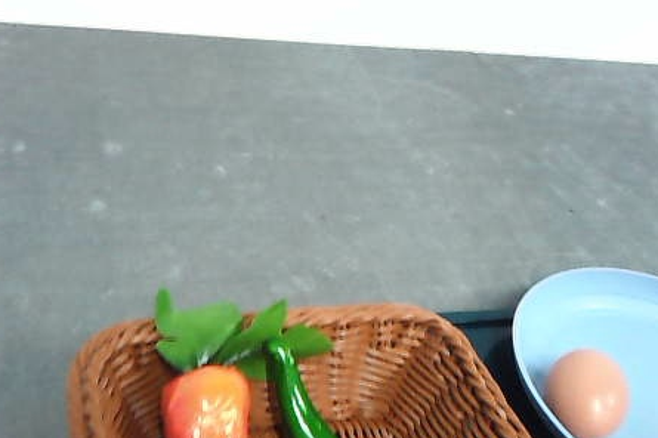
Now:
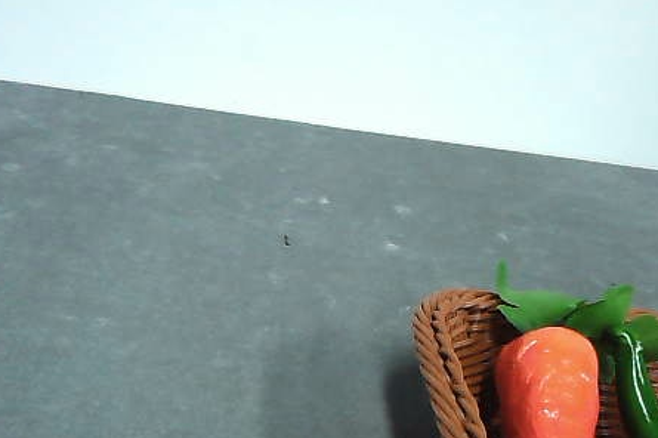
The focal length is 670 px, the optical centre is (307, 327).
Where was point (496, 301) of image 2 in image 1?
[157, 334]
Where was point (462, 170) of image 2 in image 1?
[184, 76]
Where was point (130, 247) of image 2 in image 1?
out of view
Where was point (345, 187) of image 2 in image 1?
[46, 122]
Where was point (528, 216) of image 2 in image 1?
[250, 136]
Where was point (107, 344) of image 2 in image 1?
out of view
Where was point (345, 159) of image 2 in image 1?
[47, 76]
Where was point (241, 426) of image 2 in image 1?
out of view
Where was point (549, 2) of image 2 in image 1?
out of view
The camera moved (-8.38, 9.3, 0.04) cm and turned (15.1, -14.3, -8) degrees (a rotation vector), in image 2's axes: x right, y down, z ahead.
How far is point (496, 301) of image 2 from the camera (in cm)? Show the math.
Match in image 1: (157, 334)
Lens distortion: small
Without the rotation = (157, 334) rotated by (-15.1, 14.3, 8) degrees = (313, 503)
Parallax in y = 503 - 301 = 202 px
Pixels from centre = 503 - 327 = 176 px
Depth = (focal length * move down - pixels from centre * move ahead) / parallax = (670 * 9.3 - 176 * 0.04) / 202 = (6231 - 7.04) / 202 = 6223.96 / 202 = 30.8 cm
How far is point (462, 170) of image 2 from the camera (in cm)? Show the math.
Match in image 1: (184, 76)
Lens distortion: small
Without the rotation = (184, 76) rotated by (-15.1, 14.3, 8) degrees = (377, 263)
Parallax in y = 263 - 170 = 93 px
Pixels from centre = 263 - 327 = -64 px
Depth = (focal length * move down - pixels from centre * move ahead) / parallax = (670 * 9.3 - (-64) * 0.04) / 93 = (6231 - (-2.56)) / 93 = 6233.56 / 93 = 67.0 cm
